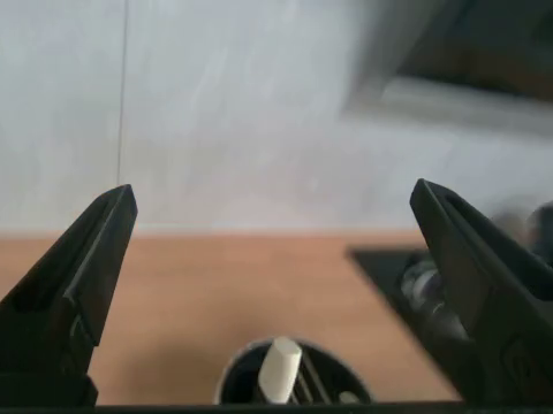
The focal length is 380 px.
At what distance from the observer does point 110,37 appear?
0.57 meters

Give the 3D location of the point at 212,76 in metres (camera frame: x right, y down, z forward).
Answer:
(-0.117, -0.235, 0.667)

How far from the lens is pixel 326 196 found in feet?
3.13

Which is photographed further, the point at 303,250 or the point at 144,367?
the point at 303,250

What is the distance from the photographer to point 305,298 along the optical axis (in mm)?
745

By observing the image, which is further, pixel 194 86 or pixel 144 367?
pixel 194 86

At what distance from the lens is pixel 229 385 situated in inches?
12.01

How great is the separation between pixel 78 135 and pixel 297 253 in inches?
20.37

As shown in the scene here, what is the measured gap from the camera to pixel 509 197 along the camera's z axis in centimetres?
108.4

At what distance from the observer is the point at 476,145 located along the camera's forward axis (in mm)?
964

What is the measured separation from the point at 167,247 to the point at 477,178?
0.79m

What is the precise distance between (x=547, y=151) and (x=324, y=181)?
2.086 ft

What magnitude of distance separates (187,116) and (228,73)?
11.0 cm

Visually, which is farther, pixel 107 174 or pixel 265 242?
pixel 265 242

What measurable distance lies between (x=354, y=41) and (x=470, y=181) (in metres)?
0.48

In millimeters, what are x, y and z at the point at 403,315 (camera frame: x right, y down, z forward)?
(253, 220, 769)

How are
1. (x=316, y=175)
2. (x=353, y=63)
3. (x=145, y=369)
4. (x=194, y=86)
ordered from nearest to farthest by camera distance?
(x=145, y=369)
(x=194, y=86)
(x=353, y=63)
(x=316, y=175)

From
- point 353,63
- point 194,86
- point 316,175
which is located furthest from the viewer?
point 316,175

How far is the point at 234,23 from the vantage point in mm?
635

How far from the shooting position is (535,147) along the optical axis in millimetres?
1035

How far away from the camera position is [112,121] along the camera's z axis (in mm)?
635

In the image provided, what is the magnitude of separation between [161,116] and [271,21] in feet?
0.84

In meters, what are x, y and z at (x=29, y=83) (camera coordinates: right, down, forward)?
(-0.387, -0.194, 0.551)
